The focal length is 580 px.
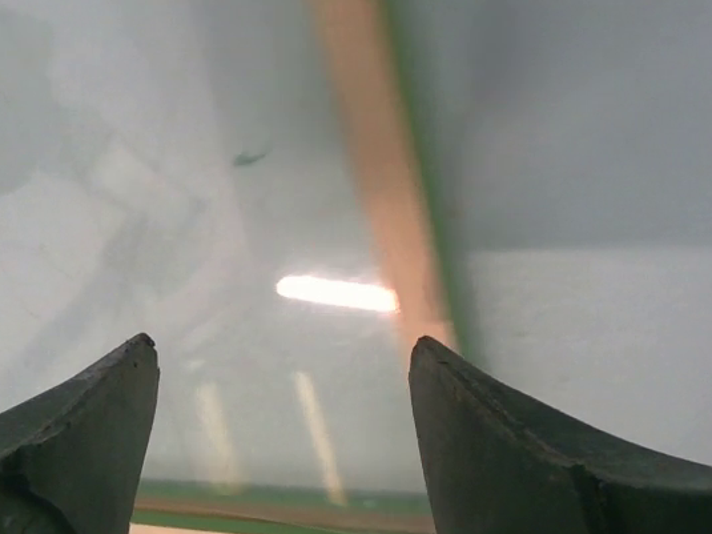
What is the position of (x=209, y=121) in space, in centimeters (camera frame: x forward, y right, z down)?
(17.4, -4.5, -4.5)

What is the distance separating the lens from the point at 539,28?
141mm

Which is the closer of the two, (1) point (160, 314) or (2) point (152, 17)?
(2) point (152, 17)

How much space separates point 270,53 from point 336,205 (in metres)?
0.047

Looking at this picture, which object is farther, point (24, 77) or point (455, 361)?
point (24, 77)

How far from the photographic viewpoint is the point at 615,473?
7.0cm

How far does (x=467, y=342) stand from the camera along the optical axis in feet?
0.602

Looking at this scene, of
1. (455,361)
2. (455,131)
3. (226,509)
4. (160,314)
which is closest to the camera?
(455,361)

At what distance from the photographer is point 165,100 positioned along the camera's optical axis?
0.571 ft

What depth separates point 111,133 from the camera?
0.606 feet

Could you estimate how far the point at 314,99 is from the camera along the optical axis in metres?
0.162

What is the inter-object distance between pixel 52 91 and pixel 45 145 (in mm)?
21

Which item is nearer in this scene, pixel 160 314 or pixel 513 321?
pixel 513 321

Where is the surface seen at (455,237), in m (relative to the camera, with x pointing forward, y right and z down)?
(0.169, 0.028, -0.008)

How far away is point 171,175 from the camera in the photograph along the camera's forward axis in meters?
0.186

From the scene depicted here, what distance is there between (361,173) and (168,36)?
70mm

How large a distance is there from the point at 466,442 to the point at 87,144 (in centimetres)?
15.9

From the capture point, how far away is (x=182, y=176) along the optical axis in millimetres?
185

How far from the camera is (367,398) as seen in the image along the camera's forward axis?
0.204 metres

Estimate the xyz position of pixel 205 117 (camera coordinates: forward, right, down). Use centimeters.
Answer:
(17.3, -4.6, -4.6)

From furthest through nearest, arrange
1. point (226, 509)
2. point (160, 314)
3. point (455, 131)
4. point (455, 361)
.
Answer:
point (226, 509)
point (160, 314)
point (455, 131)
point (455, 361)

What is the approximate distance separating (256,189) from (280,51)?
0.139 feet

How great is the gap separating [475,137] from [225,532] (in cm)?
19.5
